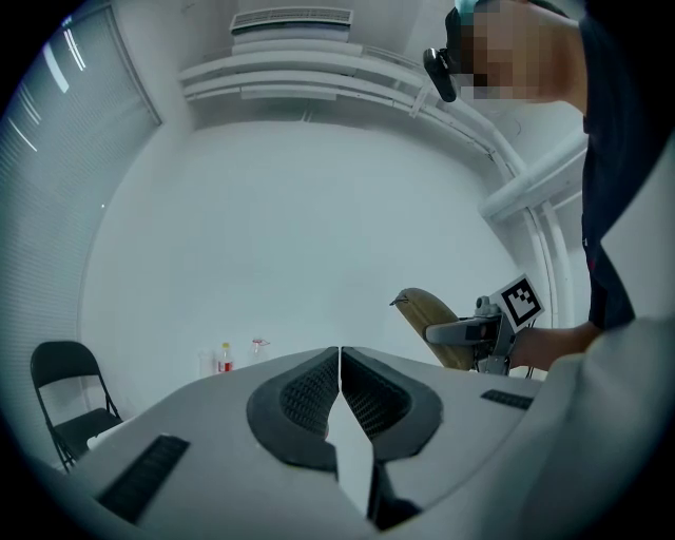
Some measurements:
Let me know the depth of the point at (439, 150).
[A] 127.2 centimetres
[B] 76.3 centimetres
[A] 127.2 centimetres
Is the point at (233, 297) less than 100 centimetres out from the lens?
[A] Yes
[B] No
[A] Yes
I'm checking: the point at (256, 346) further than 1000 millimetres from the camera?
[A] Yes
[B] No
[B] No
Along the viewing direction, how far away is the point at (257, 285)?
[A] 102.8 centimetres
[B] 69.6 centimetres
[B] 69.6 centimetres
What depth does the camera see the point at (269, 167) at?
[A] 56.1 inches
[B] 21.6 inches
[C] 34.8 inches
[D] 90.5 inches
[C] 34.8 inches
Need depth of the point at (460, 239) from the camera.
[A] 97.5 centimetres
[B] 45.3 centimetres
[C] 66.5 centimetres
[A] 97.5 centimetres
